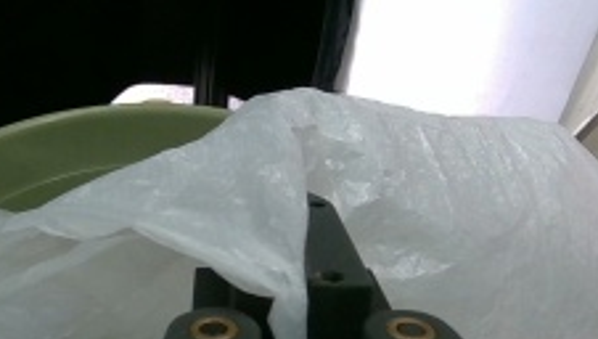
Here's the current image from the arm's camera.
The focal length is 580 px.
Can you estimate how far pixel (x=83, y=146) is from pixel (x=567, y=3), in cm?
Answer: 161.9 centimeters or so.
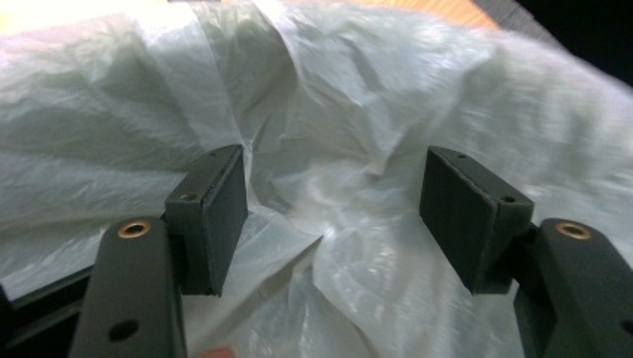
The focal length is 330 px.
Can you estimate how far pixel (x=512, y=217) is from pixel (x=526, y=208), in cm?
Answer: 0.4 centimeters or so.
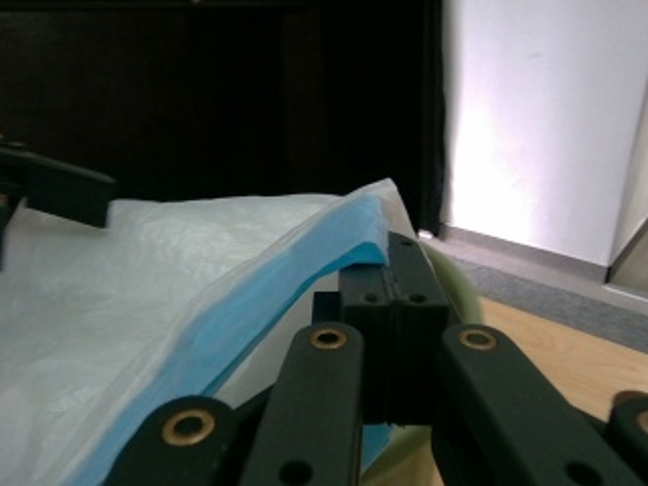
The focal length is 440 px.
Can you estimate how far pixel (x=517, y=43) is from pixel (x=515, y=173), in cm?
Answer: 48.3 centimeters or so.
